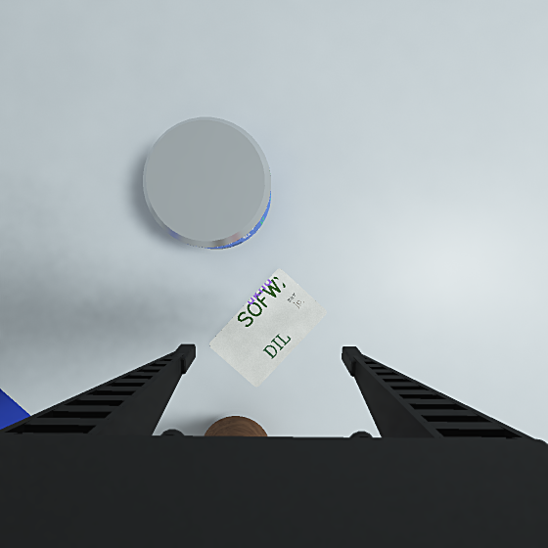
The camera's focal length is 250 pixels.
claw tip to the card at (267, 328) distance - 87 mm
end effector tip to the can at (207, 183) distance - 113 mm
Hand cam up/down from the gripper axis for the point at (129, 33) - up
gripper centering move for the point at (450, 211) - right 144 mm, up 72 mm
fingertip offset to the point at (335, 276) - right 53 mm, up 21 mm, forward 89 mm
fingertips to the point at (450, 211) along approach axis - 94 mm
